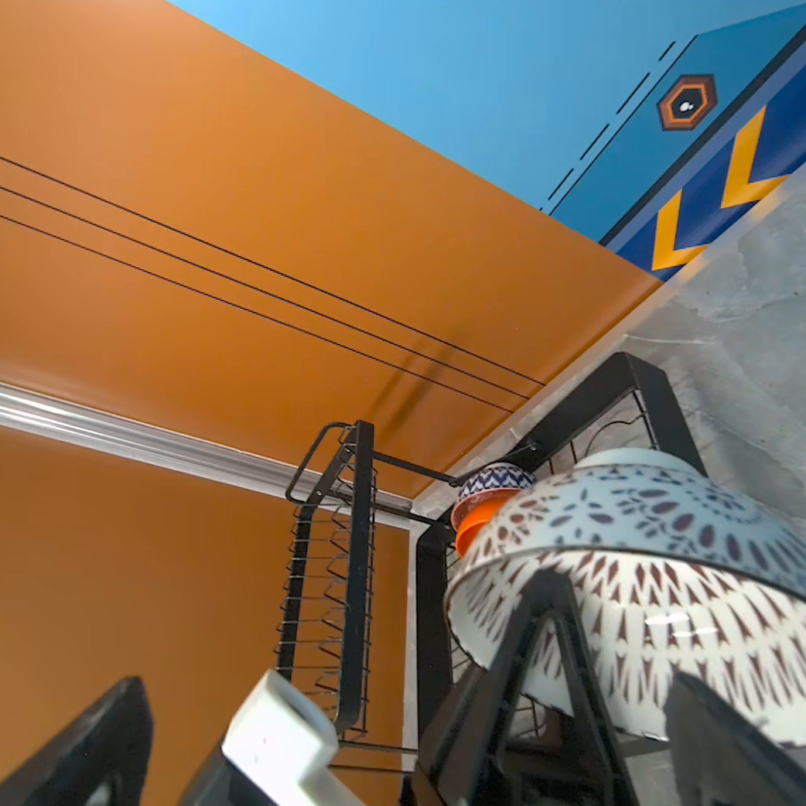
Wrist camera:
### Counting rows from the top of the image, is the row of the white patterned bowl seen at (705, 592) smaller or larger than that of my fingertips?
Smaller.

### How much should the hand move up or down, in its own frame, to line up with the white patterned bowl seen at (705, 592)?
Down by 47 millimeters.

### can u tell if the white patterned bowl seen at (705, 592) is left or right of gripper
Right.

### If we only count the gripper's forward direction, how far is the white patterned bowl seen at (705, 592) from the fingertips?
71 millimeters.

